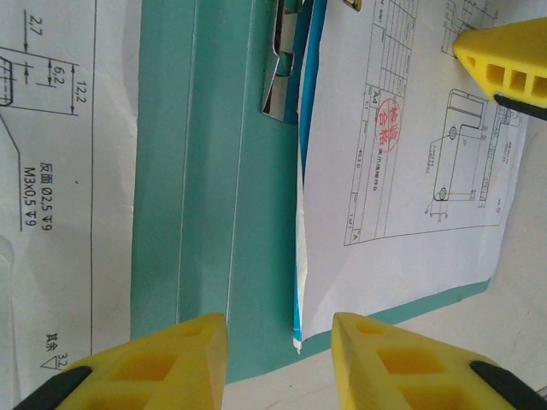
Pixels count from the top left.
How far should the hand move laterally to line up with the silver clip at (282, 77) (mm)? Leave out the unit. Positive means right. 1
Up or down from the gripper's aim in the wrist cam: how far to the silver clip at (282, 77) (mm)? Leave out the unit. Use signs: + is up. 61
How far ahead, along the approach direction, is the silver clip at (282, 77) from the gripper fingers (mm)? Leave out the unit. 61
